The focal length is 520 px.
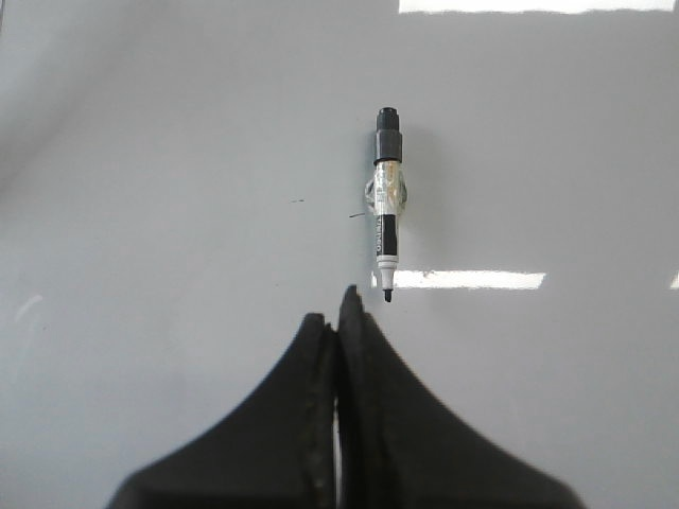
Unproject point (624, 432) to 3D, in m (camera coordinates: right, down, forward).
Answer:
(0.188, 0.132, 0.349)

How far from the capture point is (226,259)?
1.214ft

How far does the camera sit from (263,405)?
0.07m

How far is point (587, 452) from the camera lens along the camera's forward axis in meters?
0.35

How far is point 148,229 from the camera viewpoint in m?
0.37

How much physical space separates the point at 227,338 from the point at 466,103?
0.796 ft

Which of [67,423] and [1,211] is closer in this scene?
[67,423]

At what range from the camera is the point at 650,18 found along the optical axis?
40.2cm

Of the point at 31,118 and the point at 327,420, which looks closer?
the point at 327,420

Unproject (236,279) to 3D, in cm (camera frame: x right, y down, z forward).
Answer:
(-7.3, 3.3, 36.7)

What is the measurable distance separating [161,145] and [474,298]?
251mm

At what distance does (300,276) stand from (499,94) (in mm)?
199

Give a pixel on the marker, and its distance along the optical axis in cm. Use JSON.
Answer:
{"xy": [386, 202], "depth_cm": 34.9}

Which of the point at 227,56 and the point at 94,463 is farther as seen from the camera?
the point at 227,56

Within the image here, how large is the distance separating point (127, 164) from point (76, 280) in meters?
0.09

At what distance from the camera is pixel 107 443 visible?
0.35 m

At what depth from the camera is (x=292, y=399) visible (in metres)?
0.08

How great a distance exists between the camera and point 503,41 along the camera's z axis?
1.309 ft
